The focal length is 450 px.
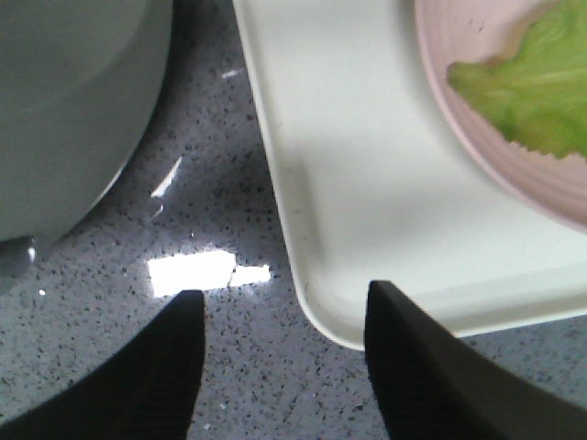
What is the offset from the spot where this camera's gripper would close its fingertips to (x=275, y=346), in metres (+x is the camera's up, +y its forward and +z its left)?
(-0.037, 0.089, 0.002)

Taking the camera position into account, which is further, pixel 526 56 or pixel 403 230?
pixel 403 230

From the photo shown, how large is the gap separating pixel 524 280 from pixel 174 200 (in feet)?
0.522

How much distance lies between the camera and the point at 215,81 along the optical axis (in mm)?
201

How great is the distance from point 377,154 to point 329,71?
41 millimetres

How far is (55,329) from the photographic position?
0.701 feet

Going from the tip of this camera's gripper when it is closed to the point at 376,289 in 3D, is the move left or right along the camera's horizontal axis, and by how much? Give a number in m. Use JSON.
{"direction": "right", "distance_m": 0.023}

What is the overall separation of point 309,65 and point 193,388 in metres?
0.141

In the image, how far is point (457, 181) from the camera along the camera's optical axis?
0.199 m

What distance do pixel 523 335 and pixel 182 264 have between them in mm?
156

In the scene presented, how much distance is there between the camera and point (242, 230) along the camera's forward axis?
20.6cm

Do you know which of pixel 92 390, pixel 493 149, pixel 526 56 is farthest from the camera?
pixel 493 149

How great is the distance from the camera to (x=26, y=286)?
21.3 centimetres

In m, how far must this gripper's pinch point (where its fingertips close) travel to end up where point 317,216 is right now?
0.087

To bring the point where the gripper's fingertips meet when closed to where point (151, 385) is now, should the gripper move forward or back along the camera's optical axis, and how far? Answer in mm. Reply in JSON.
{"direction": "back", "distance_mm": 45}

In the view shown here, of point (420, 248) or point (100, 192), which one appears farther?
point (420, 248)

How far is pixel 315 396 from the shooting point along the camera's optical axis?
21.0 centimetres

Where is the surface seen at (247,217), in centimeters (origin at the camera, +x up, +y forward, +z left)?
(-0.7, 20.5, 1.5)

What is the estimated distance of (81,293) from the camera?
0.212 m

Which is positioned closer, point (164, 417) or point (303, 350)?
point (164, 417)

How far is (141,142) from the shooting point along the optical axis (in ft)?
0.672

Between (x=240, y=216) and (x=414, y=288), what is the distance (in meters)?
0.084

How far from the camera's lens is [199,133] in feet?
0.667

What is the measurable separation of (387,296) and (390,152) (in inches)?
4.12

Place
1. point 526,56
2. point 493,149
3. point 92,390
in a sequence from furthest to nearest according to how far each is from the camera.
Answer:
point 493,149 → point 526,56 → point 92,390

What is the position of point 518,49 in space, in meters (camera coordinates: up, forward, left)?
(0.057, 0.172, -0.090)

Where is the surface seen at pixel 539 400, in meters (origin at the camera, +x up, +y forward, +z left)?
(-0.029, 0.068, -0.039)
